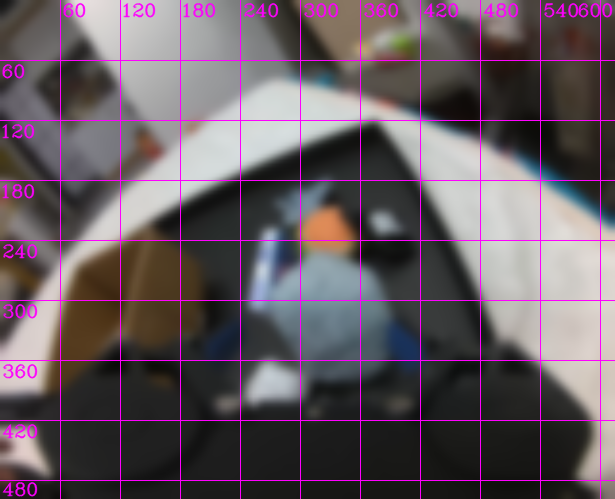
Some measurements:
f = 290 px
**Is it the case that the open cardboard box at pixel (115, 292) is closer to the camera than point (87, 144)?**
yes

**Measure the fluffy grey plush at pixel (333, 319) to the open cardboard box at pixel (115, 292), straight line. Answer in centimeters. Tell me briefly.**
About 28.6 cm, straight-line.

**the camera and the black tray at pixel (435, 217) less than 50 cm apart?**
yes

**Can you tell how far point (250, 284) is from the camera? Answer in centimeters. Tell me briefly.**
Looks like 27.7 cm.

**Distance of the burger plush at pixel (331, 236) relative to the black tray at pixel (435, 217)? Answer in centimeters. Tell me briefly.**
Close to 8.9 cm.

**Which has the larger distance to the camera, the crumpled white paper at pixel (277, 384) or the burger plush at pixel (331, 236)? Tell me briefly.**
That would be the burger plush.

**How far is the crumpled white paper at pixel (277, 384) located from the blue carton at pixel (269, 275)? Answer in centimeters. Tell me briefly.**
The distance is about 8.0 cm.

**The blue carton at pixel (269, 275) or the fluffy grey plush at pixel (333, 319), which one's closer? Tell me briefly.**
Going with the fluffy grey plush.

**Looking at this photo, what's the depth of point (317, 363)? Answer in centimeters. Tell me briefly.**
That's 15.4 cm.

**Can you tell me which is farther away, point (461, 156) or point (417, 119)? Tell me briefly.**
The more distant is point (417, 119).

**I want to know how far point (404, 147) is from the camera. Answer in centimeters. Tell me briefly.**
The depth is 30.2 cm.

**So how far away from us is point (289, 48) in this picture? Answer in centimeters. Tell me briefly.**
Approximately 62.5 cm.

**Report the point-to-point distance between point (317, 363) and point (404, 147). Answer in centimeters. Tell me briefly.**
25.8 cm or so.

